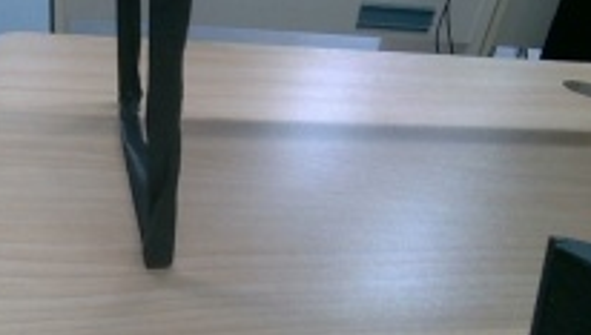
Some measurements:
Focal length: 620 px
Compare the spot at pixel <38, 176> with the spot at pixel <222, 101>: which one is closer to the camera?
spot at pixel <38, 176>

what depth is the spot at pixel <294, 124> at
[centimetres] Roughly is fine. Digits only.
51

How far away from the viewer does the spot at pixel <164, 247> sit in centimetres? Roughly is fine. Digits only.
30

